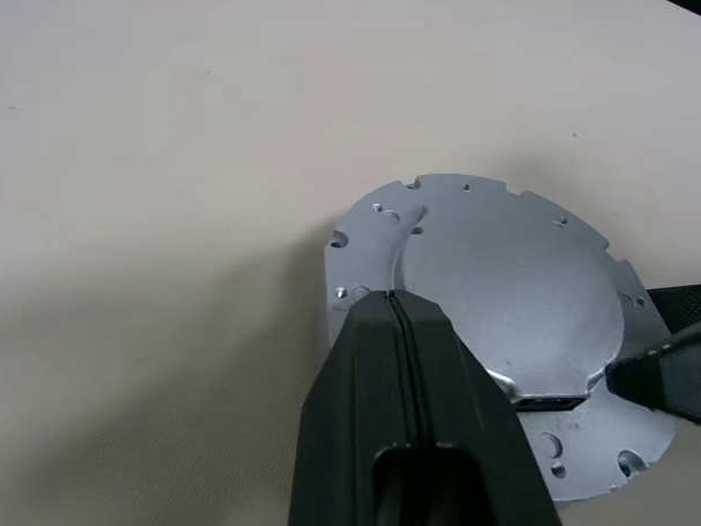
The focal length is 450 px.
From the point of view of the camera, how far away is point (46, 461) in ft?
0.336

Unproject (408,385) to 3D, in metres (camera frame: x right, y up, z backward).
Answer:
(0.008, -0.017, -0.063)

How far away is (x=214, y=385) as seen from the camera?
0.397ft

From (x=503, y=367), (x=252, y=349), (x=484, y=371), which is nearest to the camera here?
(x=484, y=371)

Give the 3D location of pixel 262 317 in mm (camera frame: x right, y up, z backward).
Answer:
(-27, -17, -136)

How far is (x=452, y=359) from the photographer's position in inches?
2.61

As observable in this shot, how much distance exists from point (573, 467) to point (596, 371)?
22 mm

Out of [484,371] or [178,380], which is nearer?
[484,371]

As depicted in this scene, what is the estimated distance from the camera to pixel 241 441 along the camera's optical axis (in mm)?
114

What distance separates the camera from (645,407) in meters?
0.098

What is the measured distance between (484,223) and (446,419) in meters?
0.074

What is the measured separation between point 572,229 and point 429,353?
8.5 cm

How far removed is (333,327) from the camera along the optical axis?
3.94 inches

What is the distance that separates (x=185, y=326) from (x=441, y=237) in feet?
0.253

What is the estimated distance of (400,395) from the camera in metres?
0.061

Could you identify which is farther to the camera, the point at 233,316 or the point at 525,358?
the point at 233,316

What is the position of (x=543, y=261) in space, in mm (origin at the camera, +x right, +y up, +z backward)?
(50, 0, -115)

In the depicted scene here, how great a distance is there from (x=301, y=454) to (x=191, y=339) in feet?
0.268

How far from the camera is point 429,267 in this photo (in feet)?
0.355

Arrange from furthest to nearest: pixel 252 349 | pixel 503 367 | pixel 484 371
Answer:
pixel 252 349
pixel 503 367
pixel 484 371

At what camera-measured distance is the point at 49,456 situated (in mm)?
103

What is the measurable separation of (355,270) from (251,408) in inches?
1.86

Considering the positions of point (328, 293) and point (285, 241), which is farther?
point (285, 241)
